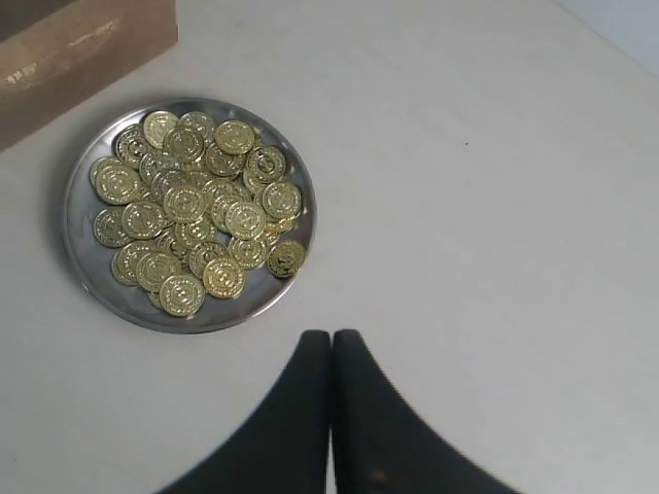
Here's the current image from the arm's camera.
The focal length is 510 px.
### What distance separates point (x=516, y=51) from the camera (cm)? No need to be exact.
Roughly 55 centimetres

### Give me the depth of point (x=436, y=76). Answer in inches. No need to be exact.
Roughly 21 inches

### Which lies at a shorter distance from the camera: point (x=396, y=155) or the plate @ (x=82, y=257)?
The plate @ (x=82, y=257)

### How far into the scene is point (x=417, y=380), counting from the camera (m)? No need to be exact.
Roughly 0.43 metres

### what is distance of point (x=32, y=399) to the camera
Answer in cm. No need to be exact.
Roughly 37 centimetres

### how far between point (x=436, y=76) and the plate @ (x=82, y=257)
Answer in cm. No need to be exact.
Roughly 37 centimetres

